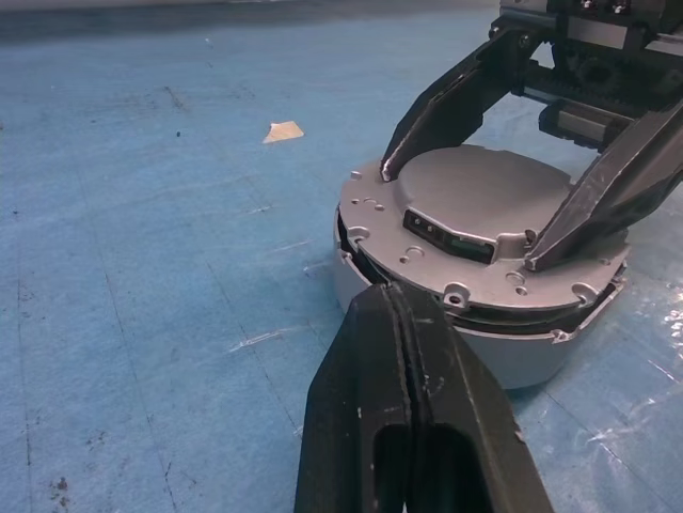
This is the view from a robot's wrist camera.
**Camera-to-pixel (128, 446) range?
(A) 0.12 meters
(B) 0.06 meters**
A

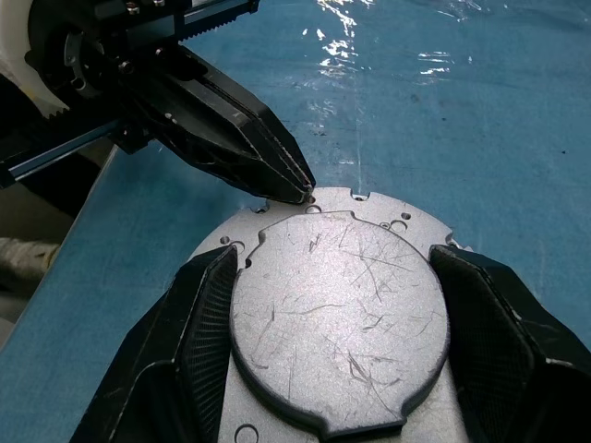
**Camera-to-round smooth grey metal lid @ (338, 314) range?
(A) 0.15 meters
(B) 0.08 meters**
B

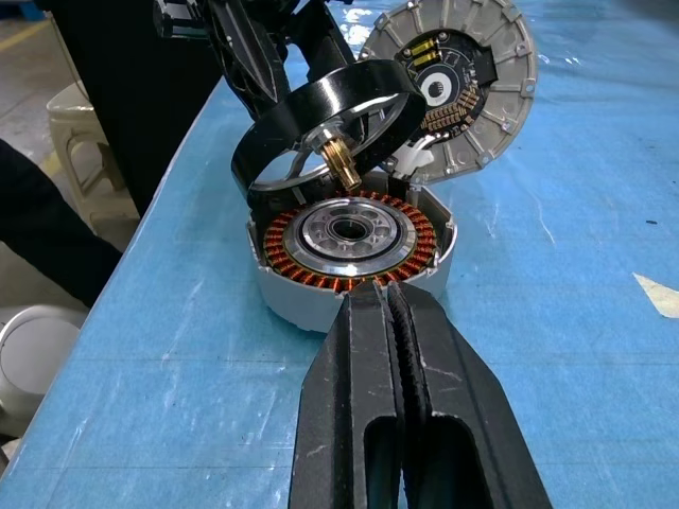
**Camera-to-pixel (62, 274) range?
(A) 1.65 meters
(B) 0.99 meters**
B

